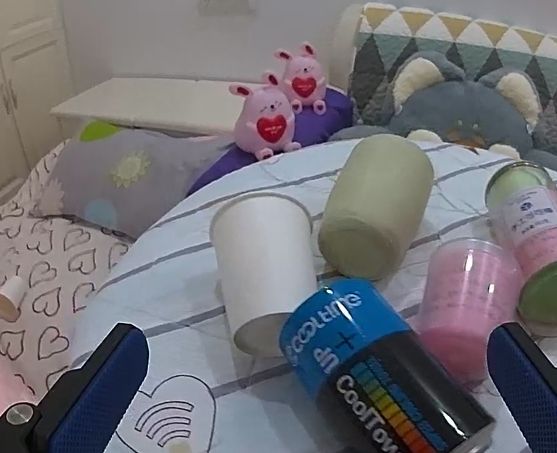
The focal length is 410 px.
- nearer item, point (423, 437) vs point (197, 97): Point (423, 437).
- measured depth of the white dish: Can't see any white dish.
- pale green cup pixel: (376, 207)
